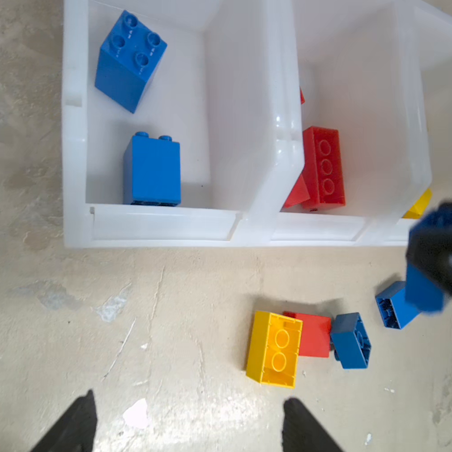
To nest the red lego at (317, 325) onto the blue lego at (134, 47), which horizontal direction must the red lego at (317, 325) move as the camera sees it: right or left? Format: JSON
Answer:
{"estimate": "left"}
Which way do you tap the blue lego at (134, 47), left or right in this view, to open the gap between it and the red lego at (317, 325)? Format: JSON
Answer:
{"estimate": "left"}
